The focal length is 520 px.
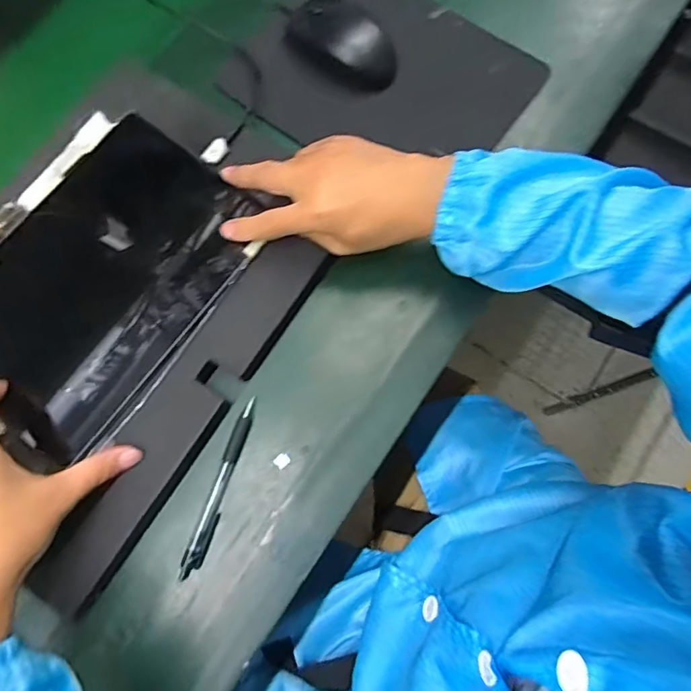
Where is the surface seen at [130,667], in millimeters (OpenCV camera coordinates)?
(-156, 234, 377)

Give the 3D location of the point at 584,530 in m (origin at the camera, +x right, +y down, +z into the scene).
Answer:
(0.179, 0.139, 0.390)

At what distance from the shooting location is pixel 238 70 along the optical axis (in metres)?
0.48

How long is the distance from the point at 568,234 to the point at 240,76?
0.33 meters

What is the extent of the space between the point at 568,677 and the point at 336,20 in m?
0.53

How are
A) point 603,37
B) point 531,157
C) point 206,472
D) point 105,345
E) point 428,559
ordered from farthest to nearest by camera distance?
point 105,345 > point 603,37 > point 428,559 > point 206,472 > point 531,157

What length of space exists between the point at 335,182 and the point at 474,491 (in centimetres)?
37.5

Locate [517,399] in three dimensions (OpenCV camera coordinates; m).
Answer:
(0.368, 0.116, 1.111)

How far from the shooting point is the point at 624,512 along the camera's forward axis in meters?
0.38

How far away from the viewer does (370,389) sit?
16.67 inches

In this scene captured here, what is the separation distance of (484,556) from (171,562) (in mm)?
258

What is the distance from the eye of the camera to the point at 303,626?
547mm

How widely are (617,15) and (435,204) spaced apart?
36.2cm

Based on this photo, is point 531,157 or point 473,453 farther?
point 473,453

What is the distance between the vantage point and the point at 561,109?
52.5 cm

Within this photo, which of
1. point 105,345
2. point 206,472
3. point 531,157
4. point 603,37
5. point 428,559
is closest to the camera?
point 531,157

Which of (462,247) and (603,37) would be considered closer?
(462,247)

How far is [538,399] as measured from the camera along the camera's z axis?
1080 millimetres

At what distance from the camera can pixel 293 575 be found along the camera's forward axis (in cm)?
39.2

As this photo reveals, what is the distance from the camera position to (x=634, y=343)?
0.42 m

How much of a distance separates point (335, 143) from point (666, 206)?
0.756 feet

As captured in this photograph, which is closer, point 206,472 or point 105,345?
point 206,472

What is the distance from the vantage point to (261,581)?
1.282 feet
